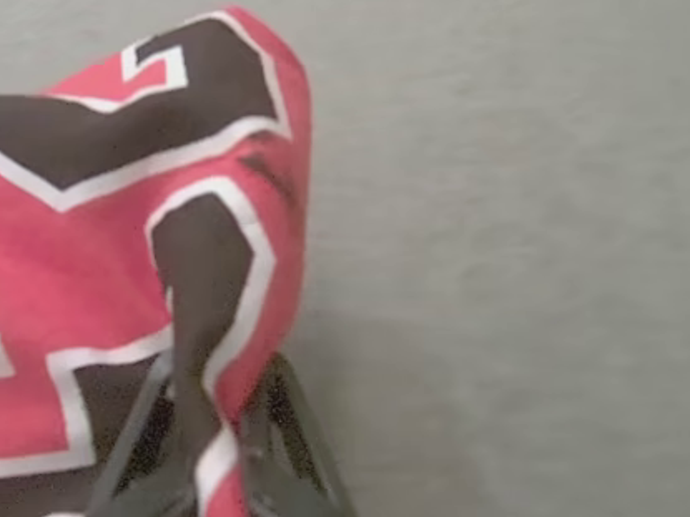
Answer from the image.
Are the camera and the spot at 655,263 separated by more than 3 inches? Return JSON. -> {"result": true}
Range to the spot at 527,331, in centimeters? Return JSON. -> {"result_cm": 16}
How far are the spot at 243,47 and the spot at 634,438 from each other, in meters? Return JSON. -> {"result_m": 0.09}
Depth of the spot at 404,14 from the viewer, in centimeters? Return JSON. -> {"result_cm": 24}
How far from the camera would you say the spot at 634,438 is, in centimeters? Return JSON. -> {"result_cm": 14}
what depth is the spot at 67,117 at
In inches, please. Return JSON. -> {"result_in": 5}
